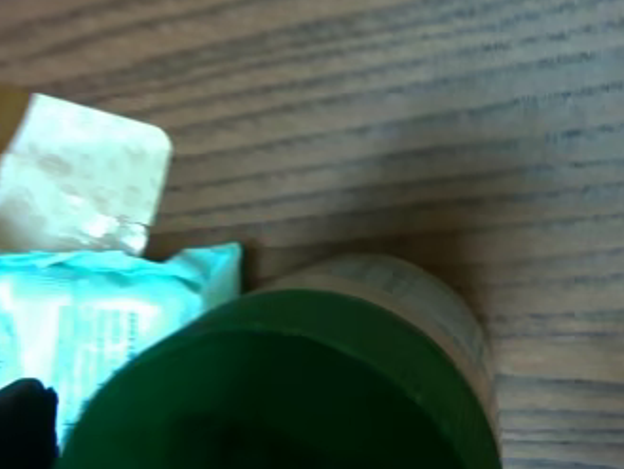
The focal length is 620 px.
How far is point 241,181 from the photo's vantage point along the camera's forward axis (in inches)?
6.85

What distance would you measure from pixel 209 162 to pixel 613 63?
0.11 m

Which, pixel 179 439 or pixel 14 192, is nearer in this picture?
pixel 179 439

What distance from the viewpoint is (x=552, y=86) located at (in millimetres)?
150

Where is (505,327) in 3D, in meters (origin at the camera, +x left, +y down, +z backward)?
(-0.051, 0.024, -0.158)

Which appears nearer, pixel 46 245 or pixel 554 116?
pixel 554 116

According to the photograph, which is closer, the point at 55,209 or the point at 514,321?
the point at 514,321

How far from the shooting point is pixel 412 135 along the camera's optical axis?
0.16m

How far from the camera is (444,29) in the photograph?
0.512 feet

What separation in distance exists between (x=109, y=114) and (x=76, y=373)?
7.3 centimetres

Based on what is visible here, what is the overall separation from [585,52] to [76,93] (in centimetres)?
14.2

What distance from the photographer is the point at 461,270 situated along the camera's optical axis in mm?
160

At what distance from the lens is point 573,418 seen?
15.5 centimetres

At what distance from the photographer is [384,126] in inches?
6.39

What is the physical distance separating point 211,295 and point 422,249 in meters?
0.06

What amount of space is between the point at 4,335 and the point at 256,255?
6.2 cm

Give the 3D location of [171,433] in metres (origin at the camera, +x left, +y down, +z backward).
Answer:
(0.015, 0.022, -0.074)

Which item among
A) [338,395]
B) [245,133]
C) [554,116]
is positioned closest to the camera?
[338,395]

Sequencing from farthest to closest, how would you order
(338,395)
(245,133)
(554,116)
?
(245,133), (554,116), (338,395)

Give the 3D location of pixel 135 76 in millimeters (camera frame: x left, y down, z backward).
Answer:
(50, -45, -180)

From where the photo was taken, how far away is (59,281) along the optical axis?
15.0 centimetres

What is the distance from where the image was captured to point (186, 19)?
0.17 meters

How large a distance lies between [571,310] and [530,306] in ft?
0.04
